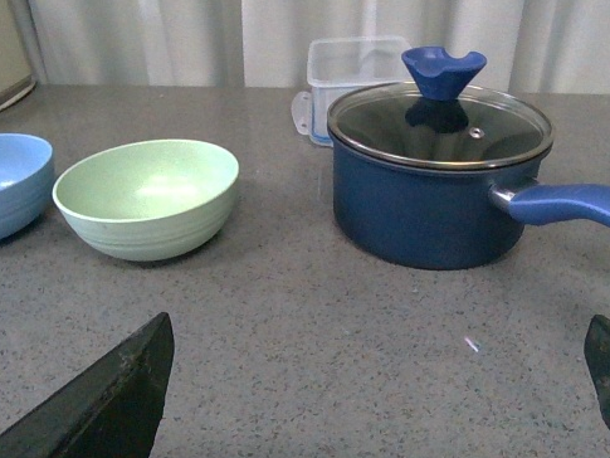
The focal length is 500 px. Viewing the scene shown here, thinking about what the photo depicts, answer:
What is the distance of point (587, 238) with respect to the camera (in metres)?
0.39

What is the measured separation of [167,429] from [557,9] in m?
0.72

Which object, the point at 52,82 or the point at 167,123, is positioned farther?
the point at 52,82

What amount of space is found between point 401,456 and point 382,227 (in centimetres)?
16.2

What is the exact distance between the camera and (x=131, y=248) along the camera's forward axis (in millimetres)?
349

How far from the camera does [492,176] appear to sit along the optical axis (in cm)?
31.6

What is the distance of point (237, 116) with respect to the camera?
64.8cm

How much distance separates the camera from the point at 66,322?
1.089 ft

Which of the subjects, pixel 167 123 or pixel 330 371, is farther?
pixel 167 123

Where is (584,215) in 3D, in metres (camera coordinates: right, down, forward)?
(0.155, -0.007, 0.269)

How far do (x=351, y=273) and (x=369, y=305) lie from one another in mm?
36

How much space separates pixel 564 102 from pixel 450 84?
427mm

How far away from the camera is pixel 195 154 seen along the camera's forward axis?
434mm

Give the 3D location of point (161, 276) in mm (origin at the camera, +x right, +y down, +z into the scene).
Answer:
(-104, 34, 369)

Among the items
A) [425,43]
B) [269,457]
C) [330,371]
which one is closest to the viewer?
[269,457]

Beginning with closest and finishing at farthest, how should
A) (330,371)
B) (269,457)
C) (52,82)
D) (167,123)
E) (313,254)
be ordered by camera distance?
(269,457), (330,371), (313,254), (167,123), (52,82)

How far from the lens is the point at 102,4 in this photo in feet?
2.39

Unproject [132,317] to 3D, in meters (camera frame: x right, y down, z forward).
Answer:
(-0.112, 0.058, 0.333)

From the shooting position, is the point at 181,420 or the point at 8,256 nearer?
the point at 181,420

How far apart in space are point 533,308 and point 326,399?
0.511 ft

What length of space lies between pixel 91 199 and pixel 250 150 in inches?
7.94

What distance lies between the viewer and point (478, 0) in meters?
0.65

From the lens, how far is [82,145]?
0.59m
